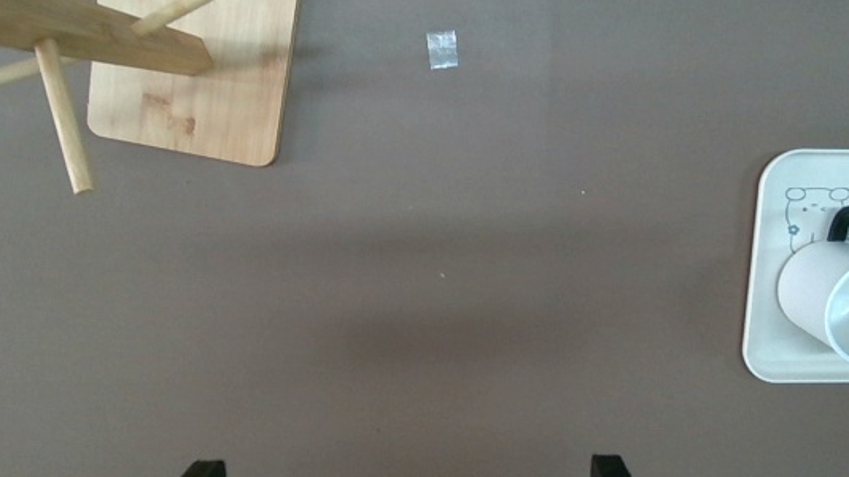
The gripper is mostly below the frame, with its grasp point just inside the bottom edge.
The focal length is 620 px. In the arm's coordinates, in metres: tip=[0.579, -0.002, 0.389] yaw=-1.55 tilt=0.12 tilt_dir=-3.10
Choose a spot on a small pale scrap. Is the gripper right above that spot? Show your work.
Small pale scrap: at (441, 42)
Where the gripper would land: (438, 218)
Offset right in the picture ≈ 0.005 m
Offset up in the picture ≈ 0.150 m
Picture right, in the arm's axes = (cos(yaw), sin(yaw)) = (cos(-1.55), sin(-1.55)) = (0.021, -1.000)
Picture up, in the arm's axes = (-sin(yaw), cos(yaw)) = (1.000, 0.021)
Move = offset right * picture right + offset up * picture up = 0.005 * (0.021, -1.000) + 0.150 * (1.000, 0.021) = (0.150, -0.002) m
Goal = tip + move = (0.579, -0.002) + (0.150, -0.002) = (0.729, -0.004) m
Distance to move = sqrt(0.150^2 + (-0.002)^2) = 0.150 m
Lined up (within 0.02 m)? 0.150 >= 0.02, so no
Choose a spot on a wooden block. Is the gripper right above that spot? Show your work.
Wooden block: at (221, 113)
Where the gripper would land: (438, 218)
Offset right in the picture ≈ -0.182 m
Offset up in the picture ≈ 0.094 m
Picture right, in the arm's axes = (cos(yaw), sin(yaw)) = (cos(-1.55), sin(-1.55)) = (0.021, -1.000)
Picture up, in the arm's axes = (-sin(yaw), cos(yaw)) = (1.000, 0.021)
Move = offset right * picture right + offset up * picture up = -0.182 * (0.021, -1.000) + 0.094 * (1.000, 0.021) = (0.090, 0.184) m
Goal = tip + move = (0.579, -0.002) + (0.090, 0.184) = (0.669, 0.182) m
Distance to move = sqrt(0.090^2 + 0.184^2) = 0.205 m
Lined up (within 0.02 m)? 0.205 >= 0.02, so no
